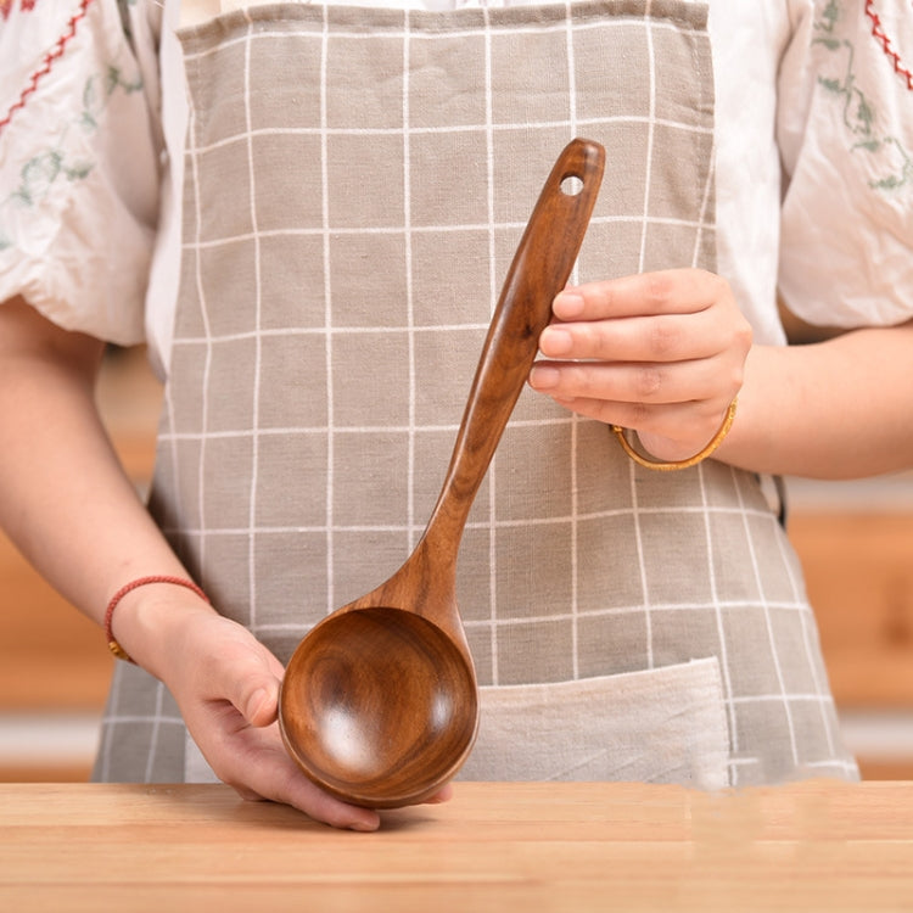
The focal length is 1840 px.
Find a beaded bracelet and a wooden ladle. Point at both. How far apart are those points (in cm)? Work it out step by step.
Beaded bracelet: at (678, 463), depth ≈ 76.7 cm
Wooden ladle: at (410, 626), depth ≈ 68.2 cm
Offset across the image ≈ 12.5 cm
Depth offset = 76.7 - 68.2 = 8.5 cm
Distance = sqrt(offset across the image^2 + depth offset^2) = sqrt(12.5^2 + 8.5^2) = 15.1 cm
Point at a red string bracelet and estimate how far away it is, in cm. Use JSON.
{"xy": [129, 589], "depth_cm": 78.9}
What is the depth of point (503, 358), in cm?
67.4
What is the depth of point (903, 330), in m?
0.851
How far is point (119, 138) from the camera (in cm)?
87.1
